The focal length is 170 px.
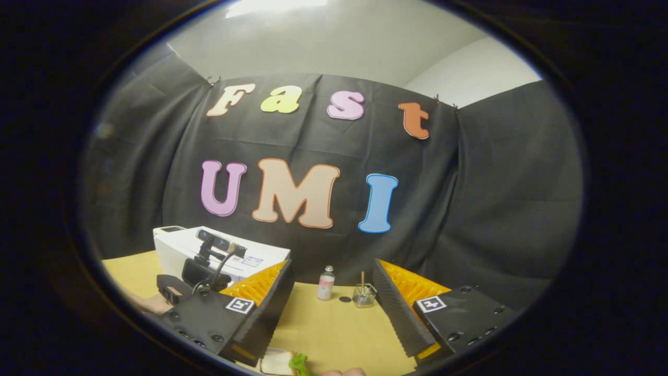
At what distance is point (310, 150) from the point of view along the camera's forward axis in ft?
2.487

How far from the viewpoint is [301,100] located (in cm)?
79.2

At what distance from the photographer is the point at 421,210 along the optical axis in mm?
754

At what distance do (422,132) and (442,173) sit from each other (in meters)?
0.291

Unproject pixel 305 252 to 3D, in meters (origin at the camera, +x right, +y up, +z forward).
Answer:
(-0.136, -0.314, 0.712)

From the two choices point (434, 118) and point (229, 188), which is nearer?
point (229, 188)

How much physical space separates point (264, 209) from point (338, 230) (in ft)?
1.156

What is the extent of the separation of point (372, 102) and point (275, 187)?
0.781 metres

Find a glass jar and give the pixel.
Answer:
(364, 295)

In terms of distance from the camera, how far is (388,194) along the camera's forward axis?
774 mm

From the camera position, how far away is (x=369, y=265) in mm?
743

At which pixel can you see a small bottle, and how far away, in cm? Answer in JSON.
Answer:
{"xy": [326, 282], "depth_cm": 56.7}

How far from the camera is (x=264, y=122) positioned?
73.9 centimetres

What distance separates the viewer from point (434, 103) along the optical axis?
0.871 metres

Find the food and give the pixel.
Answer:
(284, 362)

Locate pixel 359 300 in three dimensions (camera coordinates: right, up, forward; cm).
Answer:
(10.0, -50.4, 54.3)

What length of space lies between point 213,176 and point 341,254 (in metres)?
0.759

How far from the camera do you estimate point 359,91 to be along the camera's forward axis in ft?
2.842
